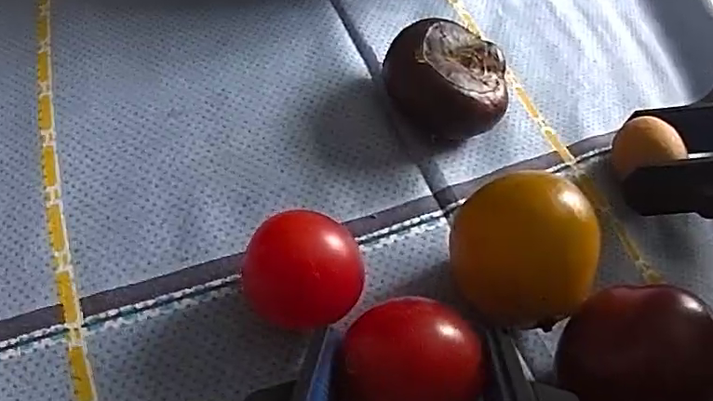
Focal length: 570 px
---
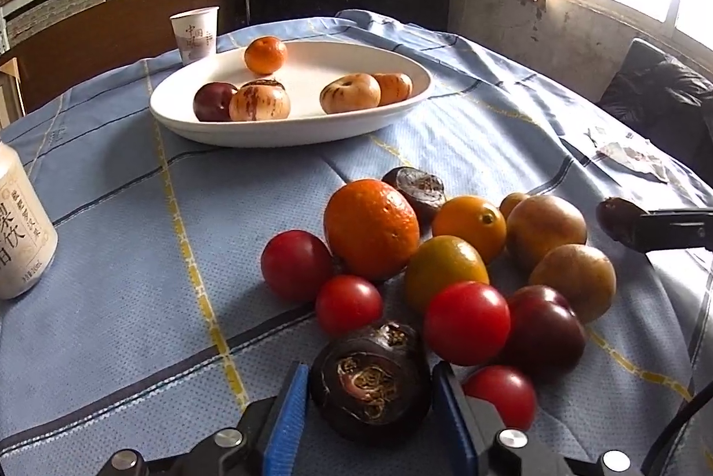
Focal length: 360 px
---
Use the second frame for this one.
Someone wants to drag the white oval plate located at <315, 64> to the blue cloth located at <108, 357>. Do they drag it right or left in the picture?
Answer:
Left.
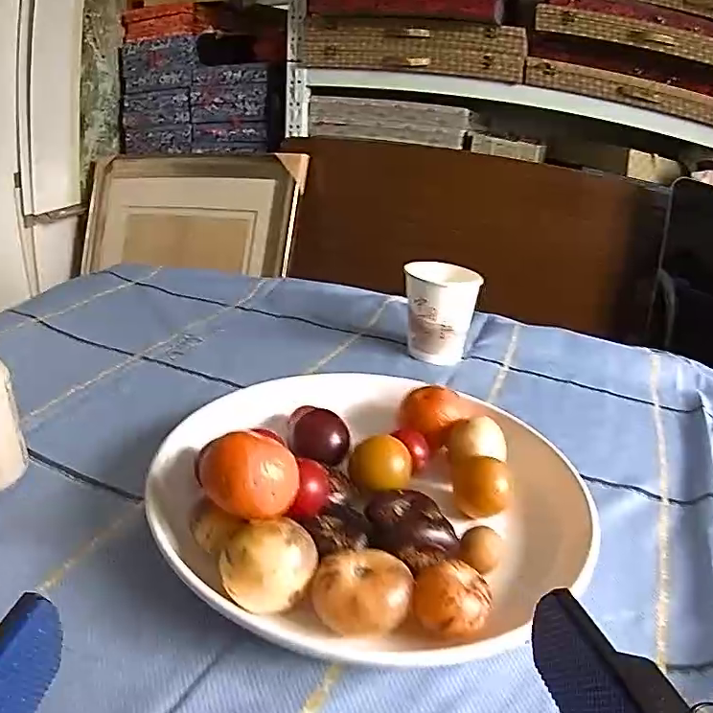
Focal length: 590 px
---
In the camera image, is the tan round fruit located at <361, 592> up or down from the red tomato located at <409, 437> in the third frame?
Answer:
Down.
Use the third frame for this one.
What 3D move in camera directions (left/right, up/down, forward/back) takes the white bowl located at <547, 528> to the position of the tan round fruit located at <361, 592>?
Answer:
11.9 centimeters to the left, 1.4 centimeters down, 7.1 centimeters back.
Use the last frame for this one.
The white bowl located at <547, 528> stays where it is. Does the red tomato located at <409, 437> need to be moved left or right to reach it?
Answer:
Right.
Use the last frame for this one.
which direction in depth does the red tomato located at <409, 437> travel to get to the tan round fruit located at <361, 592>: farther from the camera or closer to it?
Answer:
Closer.
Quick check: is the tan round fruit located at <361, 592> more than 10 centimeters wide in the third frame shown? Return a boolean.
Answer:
False
